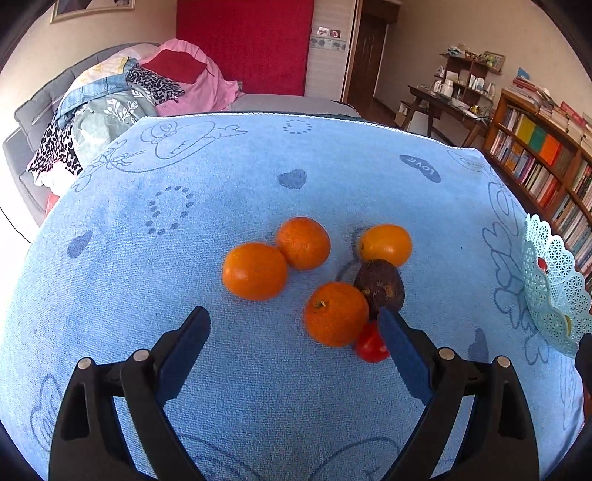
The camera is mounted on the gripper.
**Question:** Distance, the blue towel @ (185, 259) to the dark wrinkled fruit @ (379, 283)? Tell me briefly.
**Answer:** Estimated: 13.9 cm.

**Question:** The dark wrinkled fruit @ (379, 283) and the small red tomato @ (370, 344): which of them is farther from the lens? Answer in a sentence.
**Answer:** The dark wrinkled fruit is further.

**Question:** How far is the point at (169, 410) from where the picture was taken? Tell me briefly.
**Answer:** About 9.1 cm from the camera.

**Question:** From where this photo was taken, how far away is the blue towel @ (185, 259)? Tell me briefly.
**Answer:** Looks like 15.9 cm.

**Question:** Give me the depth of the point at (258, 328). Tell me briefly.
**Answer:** Maybe 13.6 cm.

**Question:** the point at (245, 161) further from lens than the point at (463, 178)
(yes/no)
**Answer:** No.

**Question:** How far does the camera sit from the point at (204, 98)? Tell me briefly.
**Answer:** Close to 113.5 cm.

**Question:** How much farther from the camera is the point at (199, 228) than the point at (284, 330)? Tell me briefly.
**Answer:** by 4.1 cm

